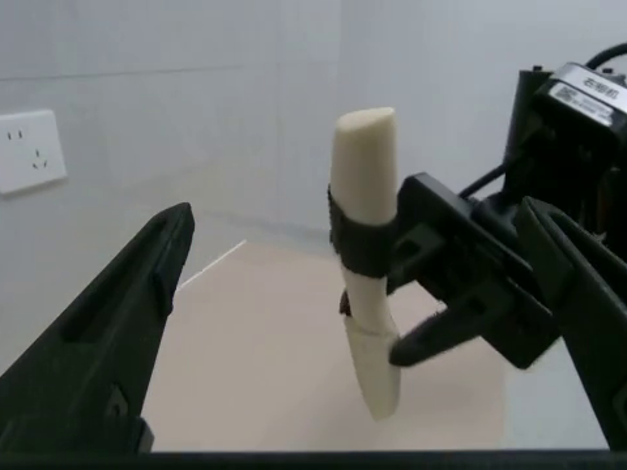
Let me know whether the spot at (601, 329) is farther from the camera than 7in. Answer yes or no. No
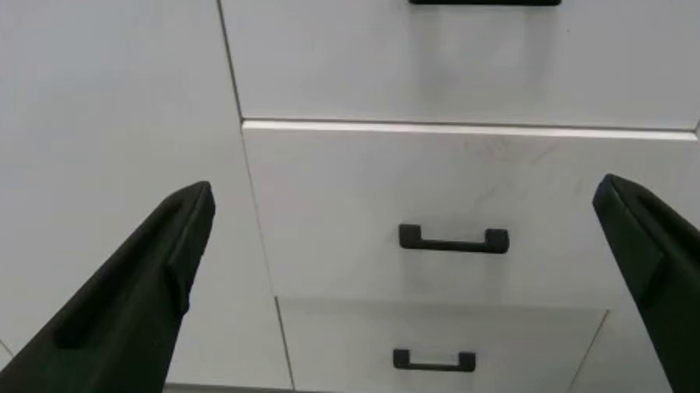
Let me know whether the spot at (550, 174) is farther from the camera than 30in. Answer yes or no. No
